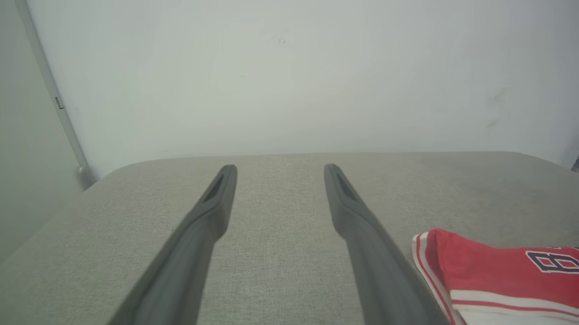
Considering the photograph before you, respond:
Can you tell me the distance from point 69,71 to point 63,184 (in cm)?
34.0

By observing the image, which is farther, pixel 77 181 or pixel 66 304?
pixel 77 181

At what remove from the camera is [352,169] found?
0.451m

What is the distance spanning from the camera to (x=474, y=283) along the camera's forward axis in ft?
0.714

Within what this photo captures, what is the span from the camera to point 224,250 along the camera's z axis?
264 mm

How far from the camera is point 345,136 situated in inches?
29.16

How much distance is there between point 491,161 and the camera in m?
0.505

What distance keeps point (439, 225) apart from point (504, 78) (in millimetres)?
717

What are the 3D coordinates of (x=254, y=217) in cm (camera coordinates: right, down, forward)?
(-5.0, 9.2, 31.7)

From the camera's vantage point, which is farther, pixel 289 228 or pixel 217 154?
pixel 217 154

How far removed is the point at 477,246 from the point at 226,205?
29.9 centimetres

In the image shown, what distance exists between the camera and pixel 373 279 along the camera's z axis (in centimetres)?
6.0

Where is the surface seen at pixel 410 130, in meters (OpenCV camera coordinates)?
(0.408, -0.080, 0.750)

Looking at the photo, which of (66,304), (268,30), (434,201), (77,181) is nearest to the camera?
(66,304)

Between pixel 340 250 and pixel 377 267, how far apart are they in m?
0.229

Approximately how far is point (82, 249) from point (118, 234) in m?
0.042

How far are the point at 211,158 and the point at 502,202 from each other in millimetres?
568

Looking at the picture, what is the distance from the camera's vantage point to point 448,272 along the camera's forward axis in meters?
0.225

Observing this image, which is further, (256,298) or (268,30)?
(268,30)

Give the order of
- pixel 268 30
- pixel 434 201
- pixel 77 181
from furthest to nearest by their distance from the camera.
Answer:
1. pixel 77 181
2. pixel 268 30
3. pixel 434 201

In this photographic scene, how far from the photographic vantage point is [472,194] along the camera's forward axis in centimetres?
37.1

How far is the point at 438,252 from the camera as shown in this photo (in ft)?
0.800

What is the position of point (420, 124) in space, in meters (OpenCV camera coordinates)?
(0.440, -0.098, 0.746)
